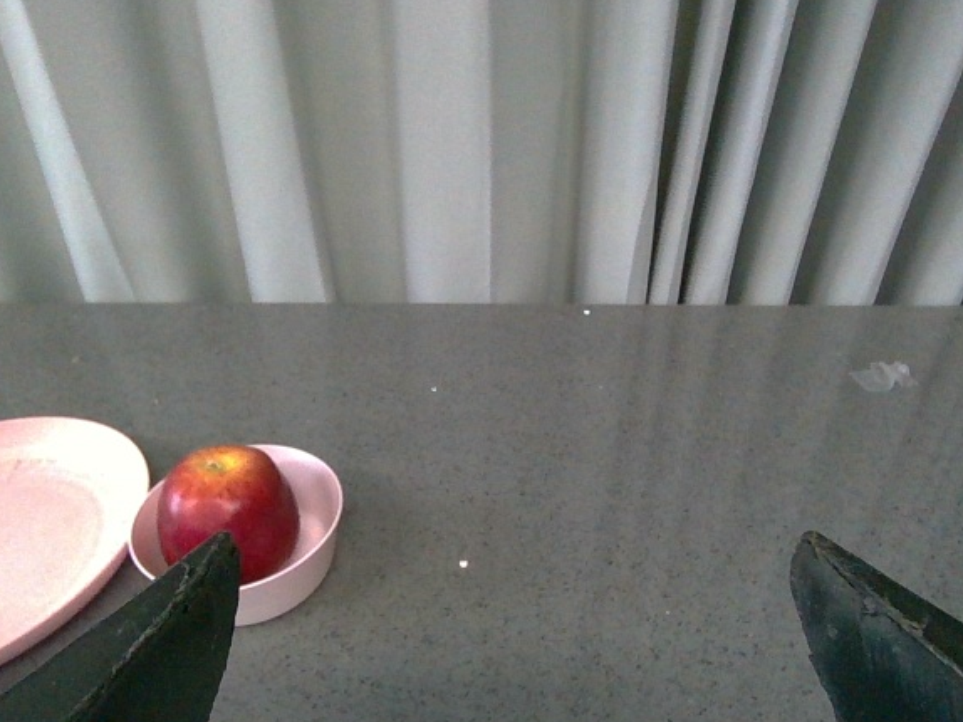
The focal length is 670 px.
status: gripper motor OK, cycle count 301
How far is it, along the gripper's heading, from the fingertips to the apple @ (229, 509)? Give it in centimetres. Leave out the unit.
19.8
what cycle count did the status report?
301 cycles
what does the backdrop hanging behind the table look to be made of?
It looks like it's made of fabric.
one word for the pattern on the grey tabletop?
speckled
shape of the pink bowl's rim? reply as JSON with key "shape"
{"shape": "round"}
